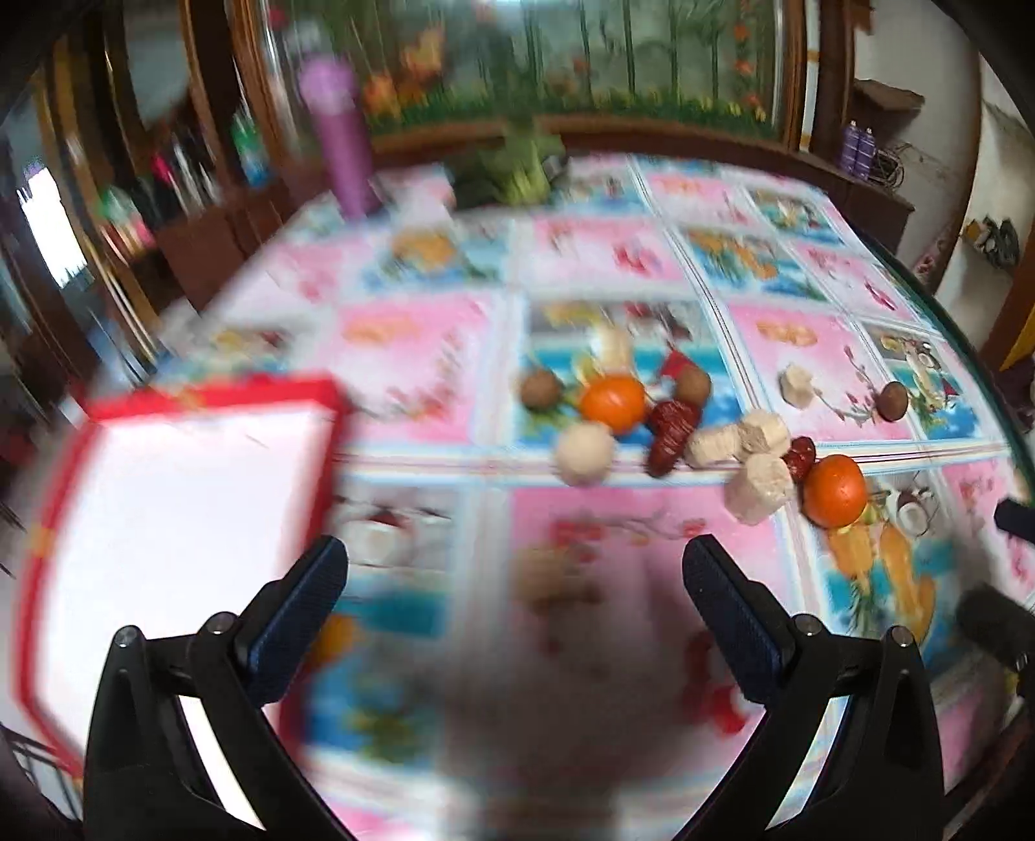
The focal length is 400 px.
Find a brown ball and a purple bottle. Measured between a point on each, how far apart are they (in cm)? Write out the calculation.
Brown ball: at (541, 393), depth ≈ 19.3 cm
Purple bottle: at (347, 156), depth ≈ 36.1 cm
Offset in the image plane ≈ 36.9 cm
Depth offset = 36.1 - 19.3 = 16.8 cm
Distance = sqrt(offset in the image plane^2 + depth offset^2) = sqrt(36.9^2 + 16.8^2) = 40.5 cm
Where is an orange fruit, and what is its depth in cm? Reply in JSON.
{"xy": [835, 495], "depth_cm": 12.8}
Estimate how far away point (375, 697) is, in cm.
11.9
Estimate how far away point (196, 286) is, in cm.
114.4
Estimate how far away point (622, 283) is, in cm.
27.3
